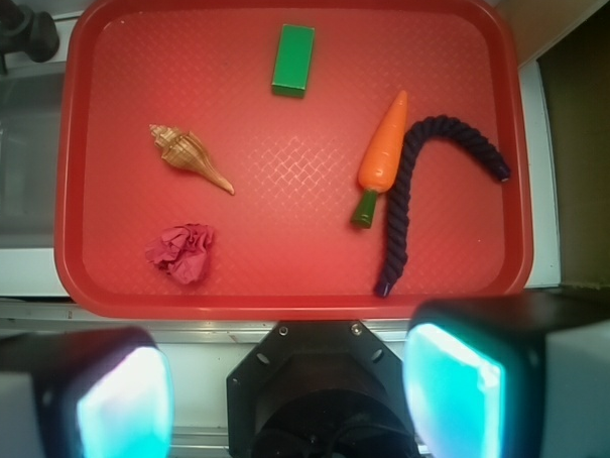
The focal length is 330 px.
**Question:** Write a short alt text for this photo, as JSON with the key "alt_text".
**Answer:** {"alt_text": "A tray seen from above holding a seashell, a block, a toy carrot, a length of rope and a piece of paper"}

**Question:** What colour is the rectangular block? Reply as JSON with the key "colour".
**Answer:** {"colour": "green"}

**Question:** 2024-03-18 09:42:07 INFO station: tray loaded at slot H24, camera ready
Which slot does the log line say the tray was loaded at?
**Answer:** H24

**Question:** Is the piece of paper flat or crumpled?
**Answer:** Crumpled

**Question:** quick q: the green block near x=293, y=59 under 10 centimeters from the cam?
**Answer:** no

